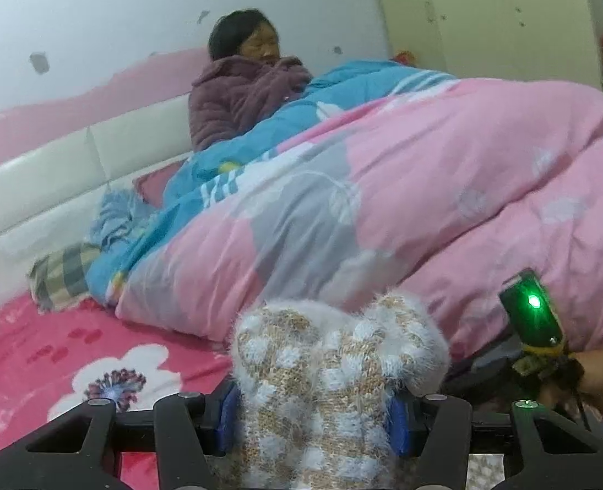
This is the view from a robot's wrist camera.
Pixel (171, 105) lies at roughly 47.9 inches from the camera.
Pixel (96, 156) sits 43.6 inches from the camera.
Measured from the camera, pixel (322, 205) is 17.4 inches away.
